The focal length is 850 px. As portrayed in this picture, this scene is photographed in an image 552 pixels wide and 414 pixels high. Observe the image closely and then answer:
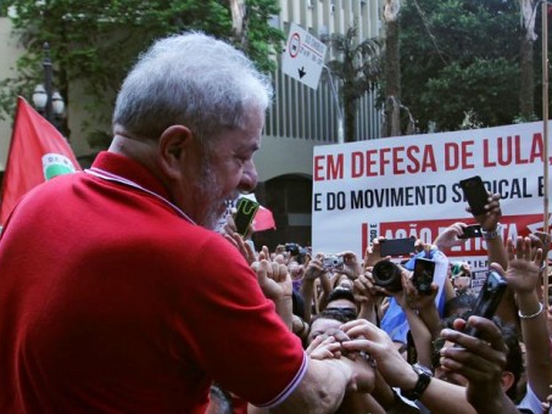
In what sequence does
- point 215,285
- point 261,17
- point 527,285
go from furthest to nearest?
1. point 261,17
2. point 527,285
3. point 215,285

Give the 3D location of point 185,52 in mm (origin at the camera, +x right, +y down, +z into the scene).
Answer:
(-207, -355, 1974)

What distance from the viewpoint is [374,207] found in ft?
23.3

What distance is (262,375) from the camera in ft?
5.77

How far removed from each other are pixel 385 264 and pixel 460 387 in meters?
1.53

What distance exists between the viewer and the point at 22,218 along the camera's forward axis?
6.39 ft

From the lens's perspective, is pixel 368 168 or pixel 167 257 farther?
pixel 368 168

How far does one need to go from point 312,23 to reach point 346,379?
35.5 meters

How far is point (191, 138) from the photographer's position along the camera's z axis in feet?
6.29

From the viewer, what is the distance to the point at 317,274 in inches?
249

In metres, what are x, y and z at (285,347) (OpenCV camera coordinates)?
(0.02, 0.30, 1.80)

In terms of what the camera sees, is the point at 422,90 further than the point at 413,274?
Yes

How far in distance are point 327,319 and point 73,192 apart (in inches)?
92.4

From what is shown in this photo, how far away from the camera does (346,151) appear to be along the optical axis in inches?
289

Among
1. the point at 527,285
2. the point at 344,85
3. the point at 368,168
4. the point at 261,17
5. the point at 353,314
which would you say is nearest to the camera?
the point at 527,285

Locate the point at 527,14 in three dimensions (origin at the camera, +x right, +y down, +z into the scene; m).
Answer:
(6.43, -4.95, 21.58)

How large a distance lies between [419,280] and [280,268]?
85cm

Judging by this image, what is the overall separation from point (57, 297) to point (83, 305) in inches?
2.5

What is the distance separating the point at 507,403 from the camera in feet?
7.94

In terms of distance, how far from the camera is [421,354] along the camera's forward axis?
3895 mm

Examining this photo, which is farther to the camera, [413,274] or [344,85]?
[344,85]

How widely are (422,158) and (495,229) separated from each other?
1736 millimetres

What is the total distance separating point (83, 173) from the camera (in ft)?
6.60
